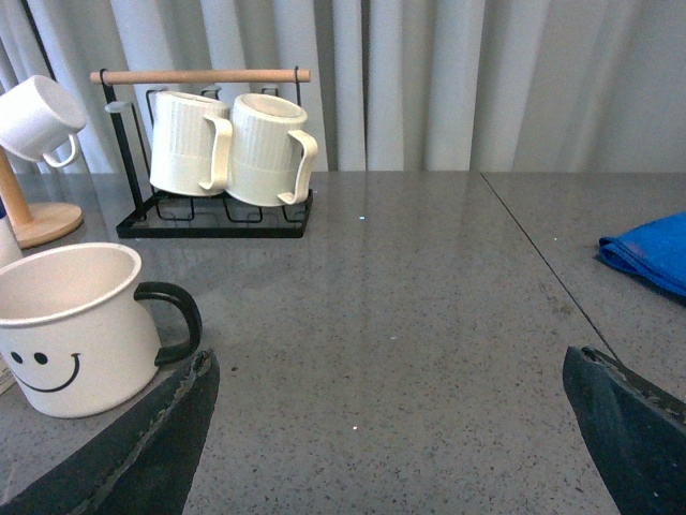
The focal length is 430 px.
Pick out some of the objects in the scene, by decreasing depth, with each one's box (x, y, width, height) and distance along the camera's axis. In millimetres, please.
black dish rack: [91, 67, 222, 172], 557 mm
wooden mug stand: [0, 148, 83, 101], 522 mm
white mug: [0, 75, 87, 92], 444 mm
white mug: [150, 91, 82, 105], 430 mm
white mug: [226, 93, 92, 114], 427 mm
blue cloth: [599, 212, 87, 84], 414 mm
white bottle: [0, 201, 23, 66], 331 mm
white mug: [0, 242, 202, 175], 243 mm

